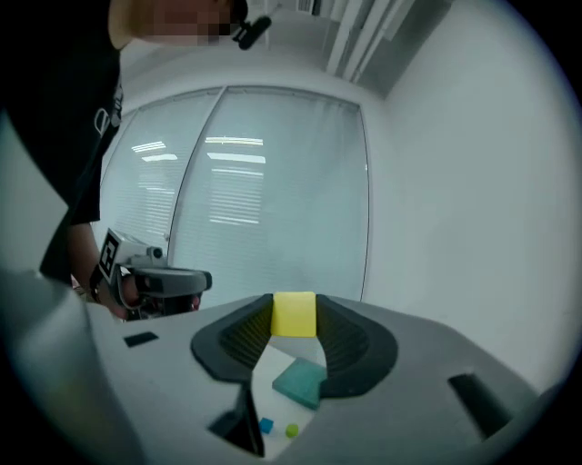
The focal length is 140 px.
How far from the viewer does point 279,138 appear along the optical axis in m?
0.73

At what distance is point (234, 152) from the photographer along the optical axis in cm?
70.2

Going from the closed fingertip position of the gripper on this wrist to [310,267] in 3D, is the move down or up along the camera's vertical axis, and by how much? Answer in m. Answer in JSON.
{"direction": "down", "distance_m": 0.129}

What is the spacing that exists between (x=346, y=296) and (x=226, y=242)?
26.74 inches

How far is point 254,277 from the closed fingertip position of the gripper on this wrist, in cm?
59.1

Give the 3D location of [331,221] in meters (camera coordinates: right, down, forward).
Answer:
(0.206, -0.053, 0.701)

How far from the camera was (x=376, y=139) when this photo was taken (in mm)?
772

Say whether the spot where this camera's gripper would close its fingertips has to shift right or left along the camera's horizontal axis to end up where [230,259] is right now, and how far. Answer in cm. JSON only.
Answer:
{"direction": "left", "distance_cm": 30.1}

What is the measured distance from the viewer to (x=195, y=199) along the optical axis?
0.66m

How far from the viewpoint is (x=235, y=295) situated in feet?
2.04

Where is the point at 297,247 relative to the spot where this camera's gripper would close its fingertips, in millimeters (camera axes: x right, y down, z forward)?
(34, 28, 567)

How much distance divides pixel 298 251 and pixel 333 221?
9.47 inches

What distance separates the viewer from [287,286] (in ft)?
2.12

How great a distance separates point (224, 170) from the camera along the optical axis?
686mm

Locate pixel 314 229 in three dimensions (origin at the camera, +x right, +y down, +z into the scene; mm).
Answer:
(111, -9, 689)

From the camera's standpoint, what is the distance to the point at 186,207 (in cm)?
64.8

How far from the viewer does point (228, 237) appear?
653 millimetres

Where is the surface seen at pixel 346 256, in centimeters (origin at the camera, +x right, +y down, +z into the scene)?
(28.7, 13.4, 68.5)

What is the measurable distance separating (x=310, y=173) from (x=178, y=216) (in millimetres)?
782

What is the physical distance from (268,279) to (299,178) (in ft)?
1.81

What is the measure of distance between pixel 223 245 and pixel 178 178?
0.50 m

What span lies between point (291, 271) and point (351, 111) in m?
1.27
